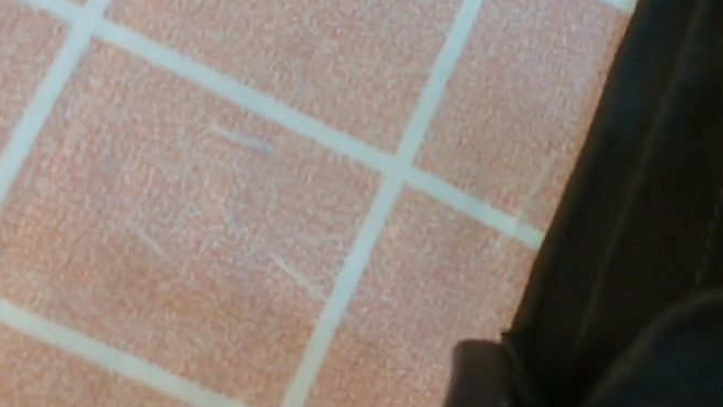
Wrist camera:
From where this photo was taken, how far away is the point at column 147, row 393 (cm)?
13.2
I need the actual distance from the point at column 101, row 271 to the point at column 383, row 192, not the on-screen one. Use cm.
4.0
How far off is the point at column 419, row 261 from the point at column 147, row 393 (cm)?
4.1
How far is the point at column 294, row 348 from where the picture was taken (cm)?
13.6
